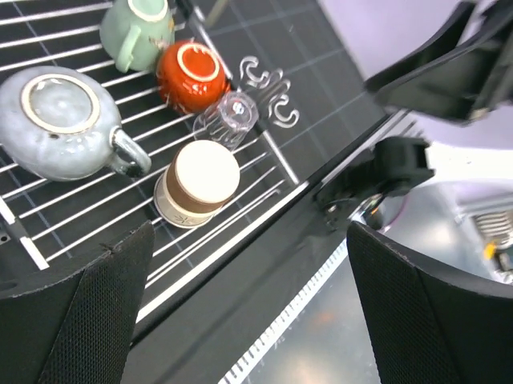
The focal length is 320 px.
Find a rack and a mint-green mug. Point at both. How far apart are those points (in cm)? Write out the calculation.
Rack: at (54, 219), depth ≈ 33.7 cm
Mint-green mug: at (138, 27), depth ≈ 33.8 cm
Difference across the image ≈ 22.7 cm
Depth difference = 33.8 - 33.7 = 0.1 cm
Distance = √(difference across the image² + depth difference²) = √(22.7² + 0.1²) = 22.7 cm
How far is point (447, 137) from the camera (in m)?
0.726
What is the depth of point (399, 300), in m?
0.098
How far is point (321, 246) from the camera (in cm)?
51.4
